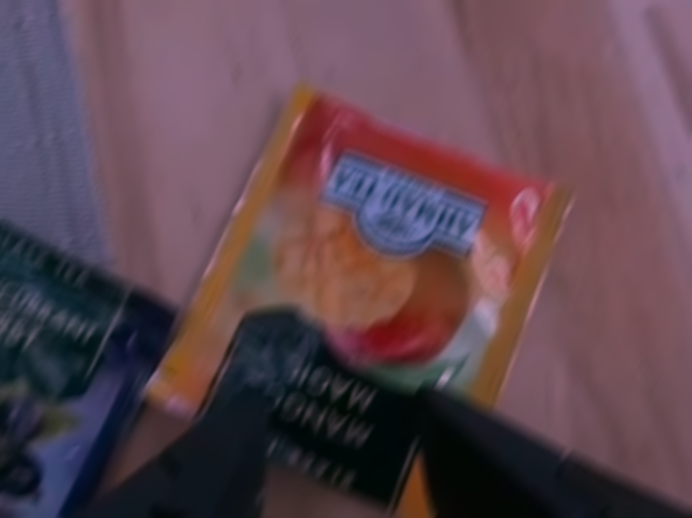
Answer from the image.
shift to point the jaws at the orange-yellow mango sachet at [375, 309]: Right: 6 mm, then up: 14 mm.
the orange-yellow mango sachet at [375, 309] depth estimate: 118 mm.
